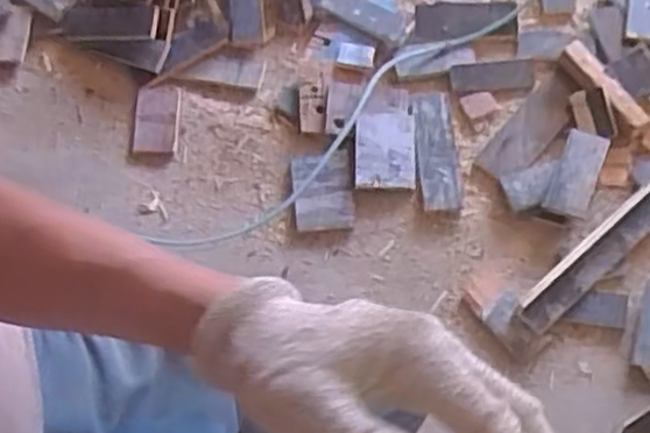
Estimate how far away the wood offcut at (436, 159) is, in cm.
145.2
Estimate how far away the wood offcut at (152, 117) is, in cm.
156.1
